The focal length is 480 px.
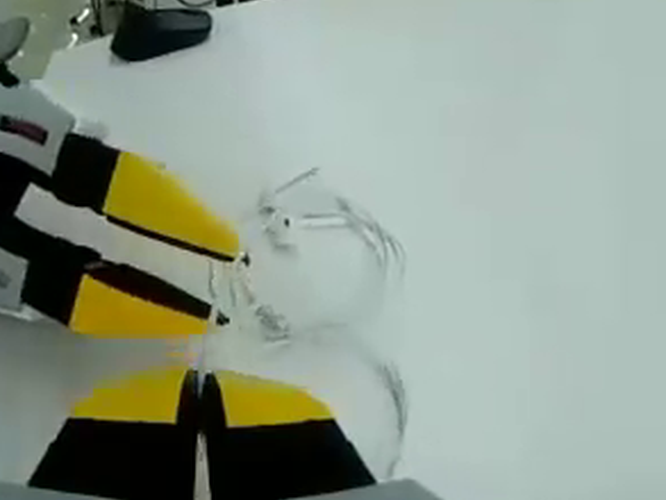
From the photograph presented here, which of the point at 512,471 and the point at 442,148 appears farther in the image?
the point at 442,148

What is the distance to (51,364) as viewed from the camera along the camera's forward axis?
18.7 centimetres

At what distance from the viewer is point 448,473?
0.160 metres

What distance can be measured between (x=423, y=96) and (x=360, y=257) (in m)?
0.150

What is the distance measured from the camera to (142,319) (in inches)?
5.53

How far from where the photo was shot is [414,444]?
0.554 feet

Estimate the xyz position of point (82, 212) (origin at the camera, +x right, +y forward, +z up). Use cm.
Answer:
(-14.6, 25.6, 1.9)

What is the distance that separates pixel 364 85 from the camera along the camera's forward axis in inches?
13.20

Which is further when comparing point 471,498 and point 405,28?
point 405,28

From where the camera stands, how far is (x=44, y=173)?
0.452 feet

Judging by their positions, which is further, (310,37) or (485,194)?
(310,37)

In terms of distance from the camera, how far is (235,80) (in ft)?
1.154

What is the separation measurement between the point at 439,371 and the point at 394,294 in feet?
0.141

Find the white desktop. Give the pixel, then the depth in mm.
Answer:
(612, 171), 260 mm

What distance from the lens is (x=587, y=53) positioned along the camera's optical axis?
0.361m

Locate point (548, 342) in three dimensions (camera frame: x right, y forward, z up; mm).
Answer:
(96, 193, -42)

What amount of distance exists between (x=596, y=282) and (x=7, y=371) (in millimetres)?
280

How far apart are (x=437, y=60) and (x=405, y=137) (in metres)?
0.110
